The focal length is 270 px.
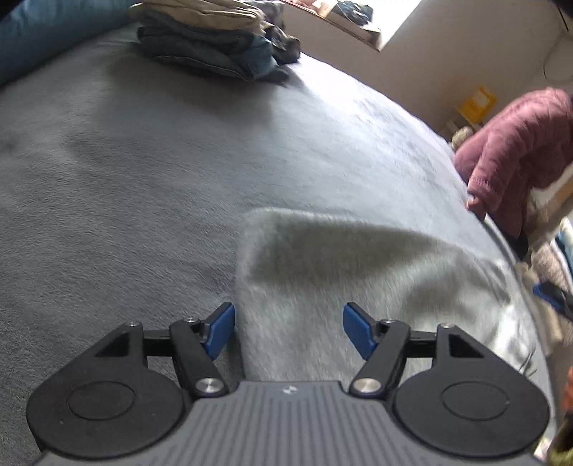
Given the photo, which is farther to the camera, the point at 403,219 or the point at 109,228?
the point at 403,219

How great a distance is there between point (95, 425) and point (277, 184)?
0.236 metres

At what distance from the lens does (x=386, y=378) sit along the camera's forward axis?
2.47 inches

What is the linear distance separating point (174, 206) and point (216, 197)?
0.037 metres

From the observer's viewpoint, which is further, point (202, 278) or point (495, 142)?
point (495, 142)

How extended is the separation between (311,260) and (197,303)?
83 millimetres

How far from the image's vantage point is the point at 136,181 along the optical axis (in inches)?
7.08

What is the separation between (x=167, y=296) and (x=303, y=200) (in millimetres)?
154

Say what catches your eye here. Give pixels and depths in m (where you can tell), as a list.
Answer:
- pale grey garment (358,280): 0.199 m
- blue pillow (47,32)
- bed (107,172): 0.170 m

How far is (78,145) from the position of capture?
6.53 inches

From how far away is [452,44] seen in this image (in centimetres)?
109.1

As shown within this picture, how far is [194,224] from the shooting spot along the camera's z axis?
0.609 ft

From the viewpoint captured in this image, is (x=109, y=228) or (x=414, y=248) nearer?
(x=109, y=228)

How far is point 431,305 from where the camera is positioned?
0.737ft

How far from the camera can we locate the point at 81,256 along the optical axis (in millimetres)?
130

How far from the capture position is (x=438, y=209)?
42.8 centimetres

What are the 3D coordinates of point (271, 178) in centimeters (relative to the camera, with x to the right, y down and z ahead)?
(-1.6, -6.3, 25.1)

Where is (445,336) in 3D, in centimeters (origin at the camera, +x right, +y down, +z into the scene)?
(5.6, 3.3, 8.0)
